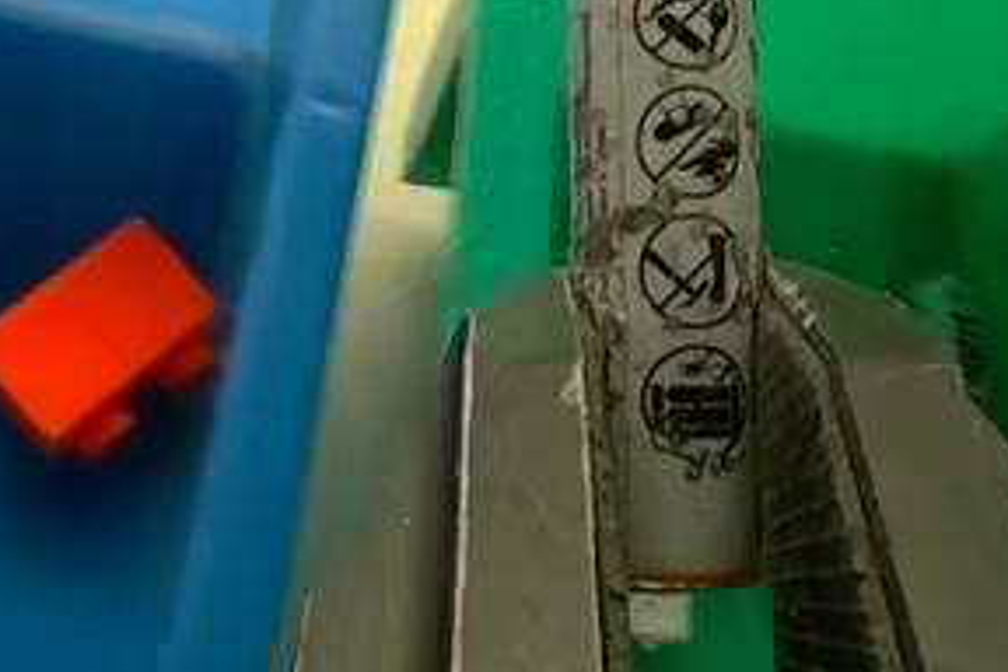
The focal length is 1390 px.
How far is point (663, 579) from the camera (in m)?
0.092
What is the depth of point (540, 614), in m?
0.062
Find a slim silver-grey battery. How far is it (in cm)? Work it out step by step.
Pixel: (670, 274)
Edge pixels: (572, 241), (757, 241)
Size in the image = 757 - 572 = 185 px
True size ≈ 1.3 cm
Depth = focal length * true size / size in the image = 1390 * 1.3 / 185 = 9.8 cm
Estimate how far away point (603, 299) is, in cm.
9.5
